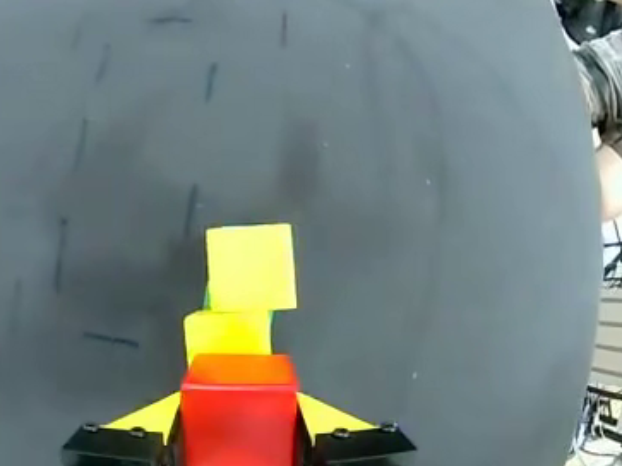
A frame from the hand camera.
<question>Not the pixel distance, the real one: how far is the spot at pixel (456, 401) from the spot at pixel (168, 446)? Tell me briefly.</question>
<answer>Just about 217 mm.</answer>
<question>the depth at the spot at pixel (456, 401)? Answer in a sentence.</question>
<answer>Its depth is about 224 mm.</answer>
<question>What is the distance between the spot at pixel (449, 53) and the spot at pixel (153, 64), measured point to point? Tell me briefly.</question>
<answer>roughly 238 mm</answer>
<question>depth of the spot at pixel (230, 81)
Tell me briefly.</question>
<answer>Close to 227 mm.</answer>
